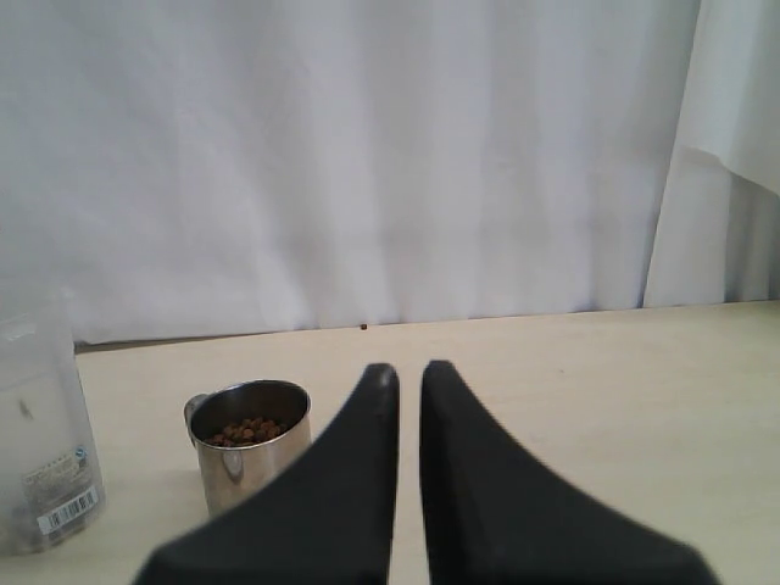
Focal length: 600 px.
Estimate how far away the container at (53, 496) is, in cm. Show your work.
Actual size ≈ 17.3 cm
Opposite edges: (52, 294), (52, 545)
Size in the image = 545 − 294 = 251 px
Depth = focal length × actual size / size in the image = 600 × 17.3 / 251 = 41.4 cm
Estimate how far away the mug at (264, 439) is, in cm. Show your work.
Actual size ≈ 7.3 cm
Opposite edges: (198, 457), (308, 428)
Size in the image = √((308 − 198)² + (457 − 428)²) = 114 px
Depth = focal length × actual size / size in the image = 600 × 7.3 / 114 = 38.4 cm
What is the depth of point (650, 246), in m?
0.733
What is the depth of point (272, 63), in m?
0.620
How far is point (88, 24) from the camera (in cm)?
59.4
